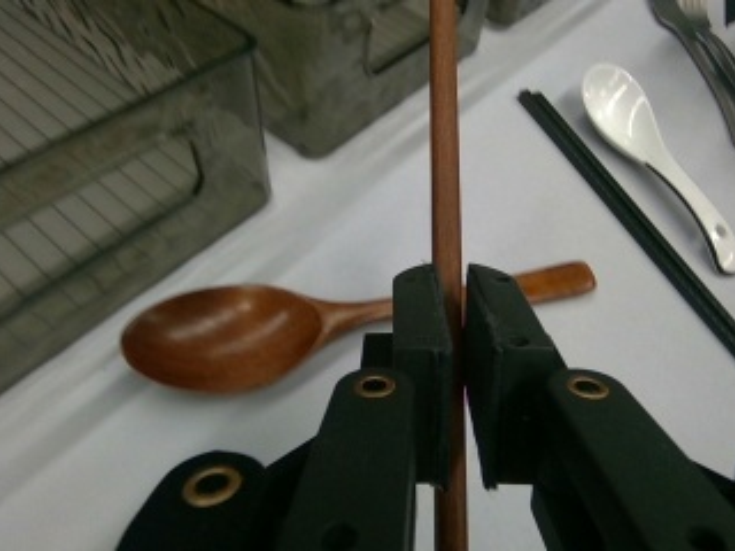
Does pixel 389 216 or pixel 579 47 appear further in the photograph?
pixel 579 47

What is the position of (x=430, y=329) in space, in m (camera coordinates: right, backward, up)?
(0.011, -0.081, -0.009)

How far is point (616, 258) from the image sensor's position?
0.735ft

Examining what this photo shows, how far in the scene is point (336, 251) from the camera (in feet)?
0.714

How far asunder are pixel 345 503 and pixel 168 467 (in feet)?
0.444

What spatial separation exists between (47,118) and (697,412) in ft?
1.040

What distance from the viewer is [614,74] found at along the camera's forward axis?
26.9 centimetres

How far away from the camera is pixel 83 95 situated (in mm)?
260

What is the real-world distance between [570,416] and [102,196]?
22.1 cm

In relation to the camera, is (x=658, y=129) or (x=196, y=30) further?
(x=658, y=129)

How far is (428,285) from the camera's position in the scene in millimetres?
95

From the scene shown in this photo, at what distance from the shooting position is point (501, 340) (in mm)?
78

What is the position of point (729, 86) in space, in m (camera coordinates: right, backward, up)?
(0.235, -0.303, 0.123)

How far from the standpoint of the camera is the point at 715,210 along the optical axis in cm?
22.6

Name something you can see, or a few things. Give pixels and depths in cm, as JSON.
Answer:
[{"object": "wooden chopstick", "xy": [444, 138], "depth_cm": 11.4}]

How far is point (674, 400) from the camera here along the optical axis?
186 millimetres

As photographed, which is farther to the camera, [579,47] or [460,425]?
[579,47]

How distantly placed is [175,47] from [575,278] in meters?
0.193
